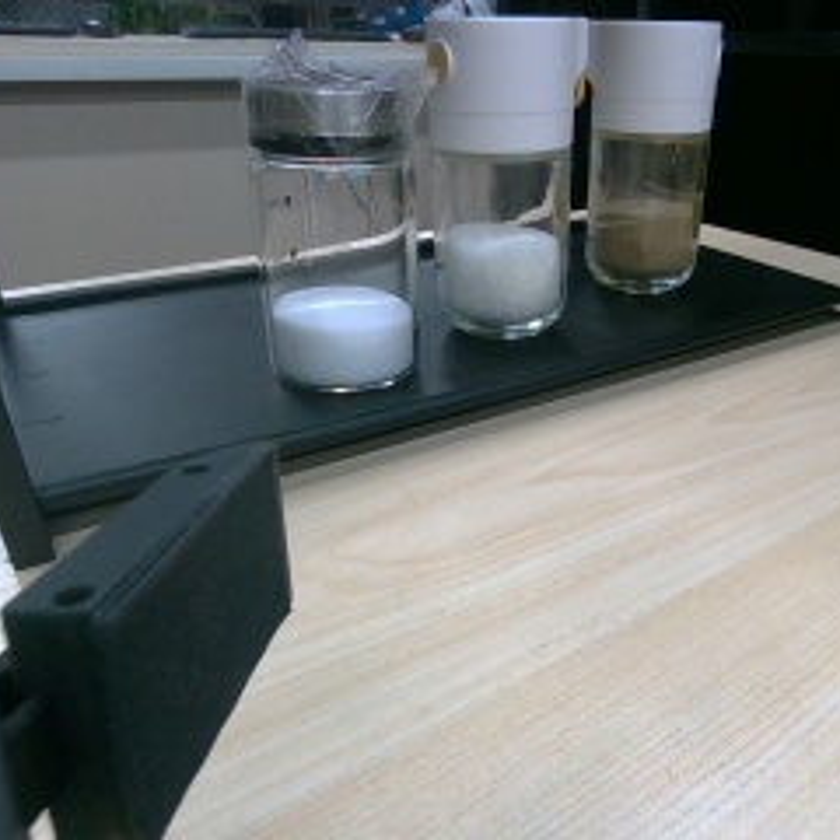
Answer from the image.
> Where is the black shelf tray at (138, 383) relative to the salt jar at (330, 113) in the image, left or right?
Left.
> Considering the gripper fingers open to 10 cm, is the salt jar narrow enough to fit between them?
Yes.
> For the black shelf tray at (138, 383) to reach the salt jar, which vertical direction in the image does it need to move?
Up.
